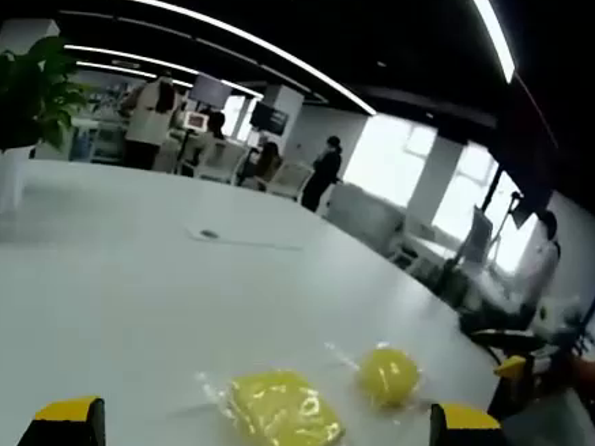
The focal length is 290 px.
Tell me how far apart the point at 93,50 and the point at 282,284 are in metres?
6.787

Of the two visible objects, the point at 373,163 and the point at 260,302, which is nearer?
the point at 260,302

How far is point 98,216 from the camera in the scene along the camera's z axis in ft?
1.484

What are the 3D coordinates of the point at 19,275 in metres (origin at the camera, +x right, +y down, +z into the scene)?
(-0.331, 0.046, 0.221)

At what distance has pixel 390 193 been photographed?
5.239m

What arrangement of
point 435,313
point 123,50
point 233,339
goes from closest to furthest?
point 233,339, point 435,313, point 123,50

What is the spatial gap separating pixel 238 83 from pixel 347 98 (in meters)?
2.777

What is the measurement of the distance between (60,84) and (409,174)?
17.467 feet

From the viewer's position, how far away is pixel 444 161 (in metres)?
4.606

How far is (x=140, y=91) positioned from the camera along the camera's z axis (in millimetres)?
2157

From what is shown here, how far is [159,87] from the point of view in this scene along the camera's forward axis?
2.206 metres

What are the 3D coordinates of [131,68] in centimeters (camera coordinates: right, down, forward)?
(-350.0, -364.3, 498.2)

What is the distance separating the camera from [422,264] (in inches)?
88.19

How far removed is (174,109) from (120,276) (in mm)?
2558

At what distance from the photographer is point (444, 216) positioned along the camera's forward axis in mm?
4477

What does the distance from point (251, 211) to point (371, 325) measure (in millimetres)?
561

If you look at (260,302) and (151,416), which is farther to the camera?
(260,302)

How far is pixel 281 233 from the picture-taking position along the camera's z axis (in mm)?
793

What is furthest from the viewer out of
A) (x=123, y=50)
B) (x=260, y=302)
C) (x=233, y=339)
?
(x=123, y=50)

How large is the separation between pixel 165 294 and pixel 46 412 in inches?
11.41

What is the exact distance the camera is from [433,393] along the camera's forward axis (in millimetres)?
338

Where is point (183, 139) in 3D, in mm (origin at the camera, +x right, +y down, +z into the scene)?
(-1383, -1087, 3299)

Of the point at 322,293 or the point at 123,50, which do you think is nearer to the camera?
the point at 322,293
